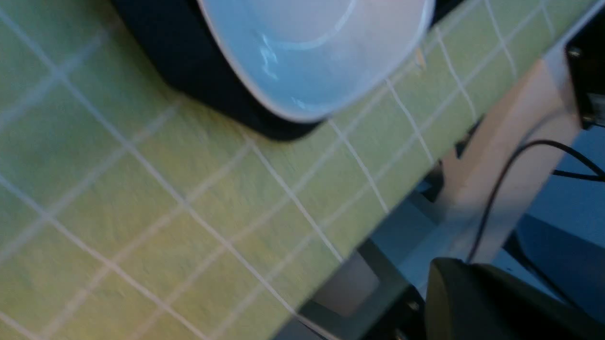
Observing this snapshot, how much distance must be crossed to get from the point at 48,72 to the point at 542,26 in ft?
1.07

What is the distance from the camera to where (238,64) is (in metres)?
0.20

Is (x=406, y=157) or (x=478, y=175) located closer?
(x=406, y=157)

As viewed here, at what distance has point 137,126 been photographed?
0.714 feet

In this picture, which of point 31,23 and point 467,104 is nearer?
point 31,23

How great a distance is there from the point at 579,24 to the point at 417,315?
0.30 meters

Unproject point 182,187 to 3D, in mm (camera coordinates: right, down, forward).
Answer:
(-66, 10, 238)

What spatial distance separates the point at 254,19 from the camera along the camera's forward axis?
0.22 meters

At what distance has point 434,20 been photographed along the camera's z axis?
0.27 m

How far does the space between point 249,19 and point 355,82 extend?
2.56 inches

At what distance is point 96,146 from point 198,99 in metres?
0.06

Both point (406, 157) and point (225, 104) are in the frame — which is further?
point (406, 157)

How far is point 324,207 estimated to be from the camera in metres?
0.29

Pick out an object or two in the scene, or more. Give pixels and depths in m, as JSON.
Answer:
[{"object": "dish", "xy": [307, 51], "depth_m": 0.238}]

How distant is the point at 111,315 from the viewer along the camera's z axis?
0.24 m

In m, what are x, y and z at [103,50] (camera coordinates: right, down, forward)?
(-0.090, -0.054, 0.200)

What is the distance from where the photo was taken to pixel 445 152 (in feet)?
1.06

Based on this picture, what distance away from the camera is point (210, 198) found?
9.76 inches
